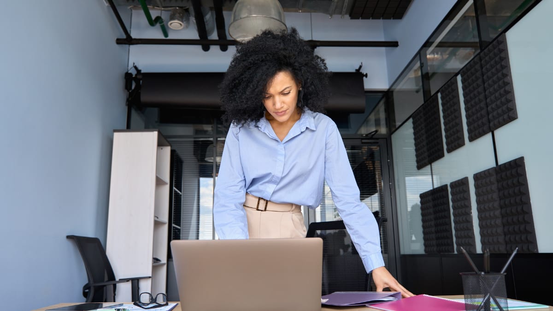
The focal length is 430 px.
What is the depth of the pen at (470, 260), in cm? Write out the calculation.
Edges: (460, 246), (478, 273)
Physical size parallel to the image plane ≈ 6.3 cm
Apparent size = sqrt((478 - 460)^2 + (273 - 246)^2) = 32 px
Distance from the camera = focal length * physical size / apparent size = 430 * 6.3 / 32 = 84.7 cm
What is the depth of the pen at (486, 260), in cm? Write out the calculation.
Edges: (486, 248), (487, 272)
Physical size parallel to the image plane ≈ 4.5 cm
Apparent size = sqrt((487 - 486)^2 + (272 - 248)^2) = 24 px
Distance from the camera = focal length * physical size / apparent size = 430 * 4.5 / 24 = 80.6 cm
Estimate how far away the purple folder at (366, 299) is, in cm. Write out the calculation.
Edges: (321, 298), (400, 298)
Physical size parallel to the image plane ≈ 21.6 cm
Apparent size = 400 - 321 = 79 px
Distance from the camera = focal length * physical size / apparent size = 430 * 21.6 / 79 = 117.6 cm
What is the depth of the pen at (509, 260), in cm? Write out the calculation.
Edges: (518, 247), (501, 273)
Physical size parallel to the image plane ≈ 6.0 cm
Apparent size = sqrt((518 - 501)^2 + (273 - 247)^2) = 31 px
Distance from the camera = focal length * physical size / apparent size = 430 * 6.0 / 31 = 83.2 cm
